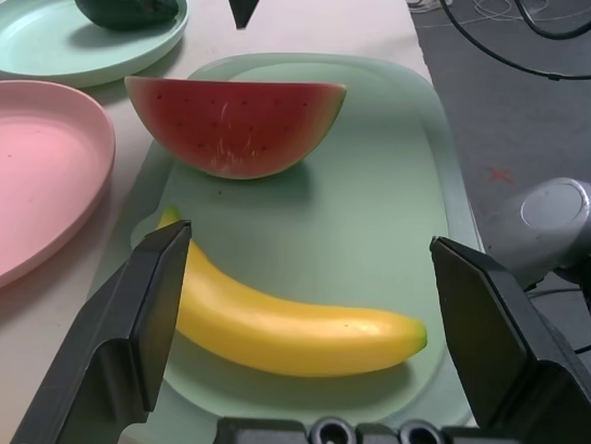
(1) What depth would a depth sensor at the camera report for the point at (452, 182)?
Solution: 0.290 m
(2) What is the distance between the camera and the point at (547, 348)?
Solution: 0.081 m
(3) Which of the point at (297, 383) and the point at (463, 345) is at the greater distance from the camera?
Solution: the point at (297, 383)
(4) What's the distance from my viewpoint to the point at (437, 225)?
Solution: 0.267 m
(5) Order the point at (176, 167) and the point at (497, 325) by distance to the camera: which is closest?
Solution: the point at (497, 325)
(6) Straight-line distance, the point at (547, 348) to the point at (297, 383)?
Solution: 0.143 m
